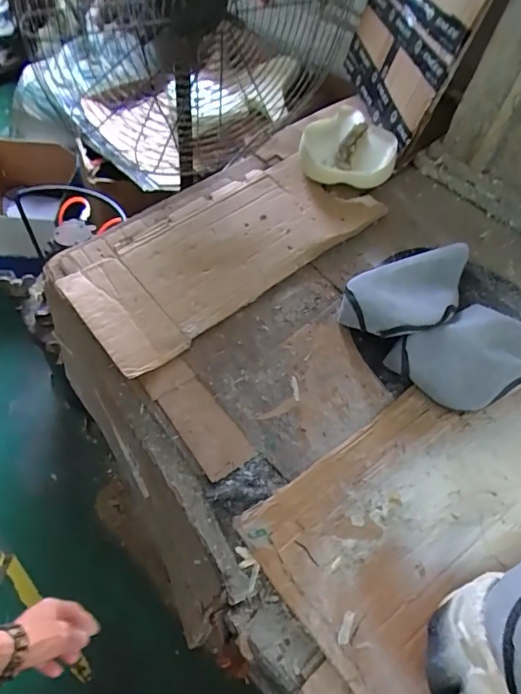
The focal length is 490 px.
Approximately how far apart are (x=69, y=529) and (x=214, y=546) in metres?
0.841

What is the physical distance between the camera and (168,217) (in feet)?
3.105

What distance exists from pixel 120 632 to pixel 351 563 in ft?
2.826

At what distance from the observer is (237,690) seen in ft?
3.714

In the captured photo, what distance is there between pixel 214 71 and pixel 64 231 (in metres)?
0.512

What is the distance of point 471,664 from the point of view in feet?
1.705

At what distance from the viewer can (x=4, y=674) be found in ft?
1.614

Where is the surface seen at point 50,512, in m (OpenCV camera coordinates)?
(-0.589, 0.466, 1.355)

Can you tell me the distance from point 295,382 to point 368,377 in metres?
0.124

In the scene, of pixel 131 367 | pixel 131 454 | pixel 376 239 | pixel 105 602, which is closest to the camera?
pixel 131 367

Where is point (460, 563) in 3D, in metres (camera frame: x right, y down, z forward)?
(0.264, 0.287, 0.646)

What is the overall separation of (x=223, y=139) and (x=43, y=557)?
3.864 ft

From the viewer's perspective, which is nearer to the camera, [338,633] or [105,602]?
[338,633]

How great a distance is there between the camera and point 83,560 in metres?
1.301

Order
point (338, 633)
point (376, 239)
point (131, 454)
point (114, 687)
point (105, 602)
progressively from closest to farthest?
point (338, 633)
point (131, 454)
point (376, 239)
point (114, 687)
point (105, 602)

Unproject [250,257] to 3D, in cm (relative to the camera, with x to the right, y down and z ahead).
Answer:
(-1.9, -16.5, 90.0)

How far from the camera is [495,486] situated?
708mm

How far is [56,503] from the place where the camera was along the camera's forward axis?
1.373 meters

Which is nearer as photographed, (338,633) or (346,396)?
(338,633)

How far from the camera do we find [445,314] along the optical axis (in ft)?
2.672

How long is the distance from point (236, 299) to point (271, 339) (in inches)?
3.87

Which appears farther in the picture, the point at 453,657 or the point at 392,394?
the point at 392,394

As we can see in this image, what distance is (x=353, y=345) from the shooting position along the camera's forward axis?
834 millimetres
